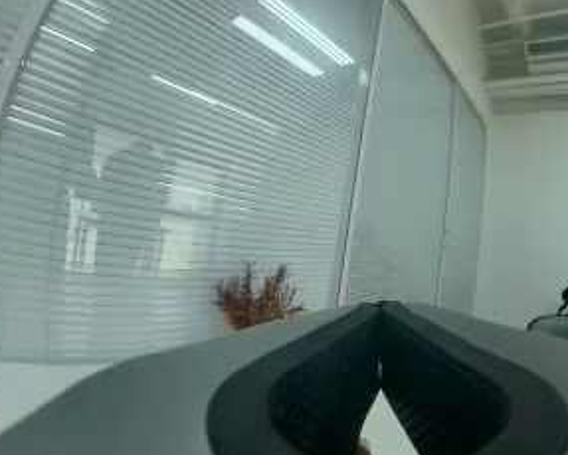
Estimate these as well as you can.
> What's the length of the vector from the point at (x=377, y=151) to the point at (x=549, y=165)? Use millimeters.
~2214 millimeters
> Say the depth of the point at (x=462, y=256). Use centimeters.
209.5 centimeters from the camera.
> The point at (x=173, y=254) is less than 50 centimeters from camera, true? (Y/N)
N
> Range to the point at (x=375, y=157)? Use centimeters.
123.1 centimeters from the camera.
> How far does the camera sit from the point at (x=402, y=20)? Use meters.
Roughly 1.257 meters.
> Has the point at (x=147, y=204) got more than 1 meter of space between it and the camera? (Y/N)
N
